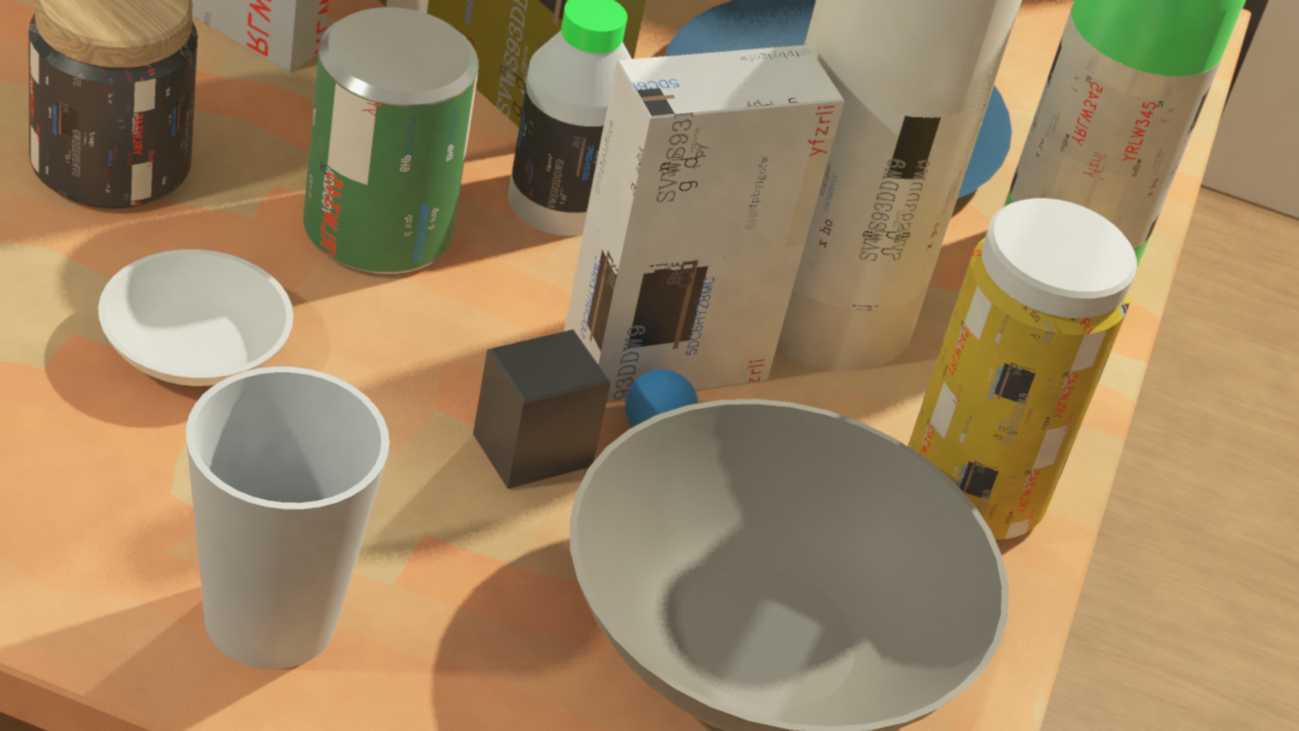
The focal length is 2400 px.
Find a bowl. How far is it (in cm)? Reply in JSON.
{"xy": [787, 569], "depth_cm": 105.7}
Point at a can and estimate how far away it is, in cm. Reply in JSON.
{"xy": [388, 139], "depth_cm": 110.2}
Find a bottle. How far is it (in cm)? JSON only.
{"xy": [566, 117], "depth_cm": 115.9}
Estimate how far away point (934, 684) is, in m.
0.990
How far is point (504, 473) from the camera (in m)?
1.068
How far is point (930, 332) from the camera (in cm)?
120.0
